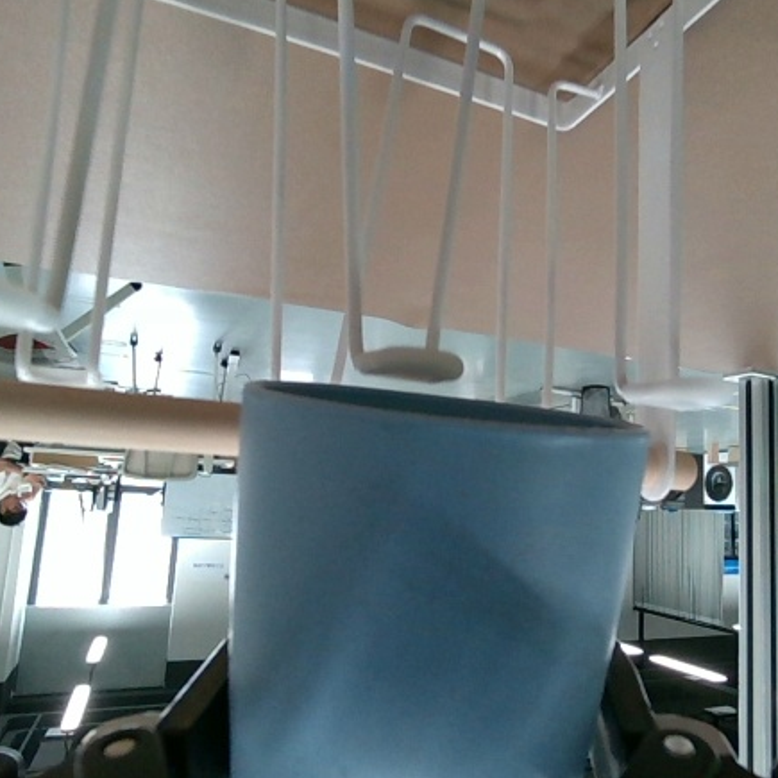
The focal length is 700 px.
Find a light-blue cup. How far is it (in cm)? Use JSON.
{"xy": [428, 605], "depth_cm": 9.7}
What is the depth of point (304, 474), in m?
0.100
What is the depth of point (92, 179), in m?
0.397
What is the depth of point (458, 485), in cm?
9.4
